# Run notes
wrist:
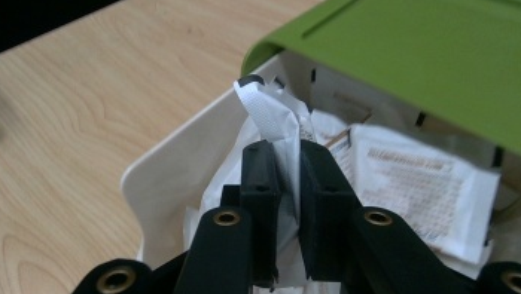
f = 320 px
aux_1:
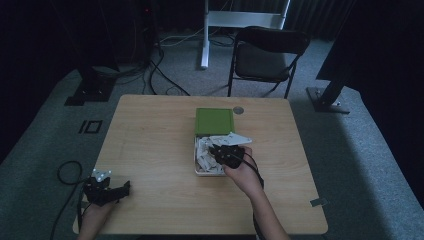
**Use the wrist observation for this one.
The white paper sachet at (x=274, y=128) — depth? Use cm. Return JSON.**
{"answer_cm": 11.1}

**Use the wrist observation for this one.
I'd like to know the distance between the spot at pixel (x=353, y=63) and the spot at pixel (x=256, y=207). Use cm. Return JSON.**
{"answer_cm": 9.7}

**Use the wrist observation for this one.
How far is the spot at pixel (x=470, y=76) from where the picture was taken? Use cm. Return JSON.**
{"answer_cm": 14.3}

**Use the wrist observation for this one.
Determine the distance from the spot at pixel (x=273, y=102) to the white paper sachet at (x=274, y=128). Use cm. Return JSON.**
{"answer_cm": 0.9}

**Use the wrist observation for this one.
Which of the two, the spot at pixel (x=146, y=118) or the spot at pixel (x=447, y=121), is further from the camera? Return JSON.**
{"answer": "spot at pixel (x=146, y=118)"}

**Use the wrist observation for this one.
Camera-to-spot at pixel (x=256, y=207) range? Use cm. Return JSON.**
{"answer_cm": 7.8}

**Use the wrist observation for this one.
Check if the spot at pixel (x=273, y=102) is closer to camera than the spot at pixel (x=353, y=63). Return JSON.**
{"answer": true}

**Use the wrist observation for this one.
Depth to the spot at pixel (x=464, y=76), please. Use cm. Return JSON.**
{"answer_cm": 14.3}

